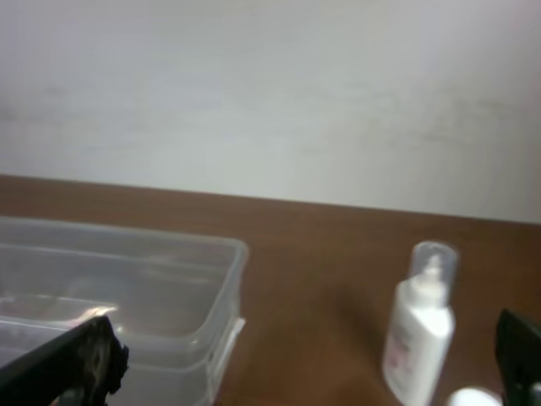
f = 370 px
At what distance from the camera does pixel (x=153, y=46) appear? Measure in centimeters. 59.3
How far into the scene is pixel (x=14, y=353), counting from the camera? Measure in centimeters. 29.0
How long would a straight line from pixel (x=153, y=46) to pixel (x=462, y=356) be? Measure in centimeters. 60.0
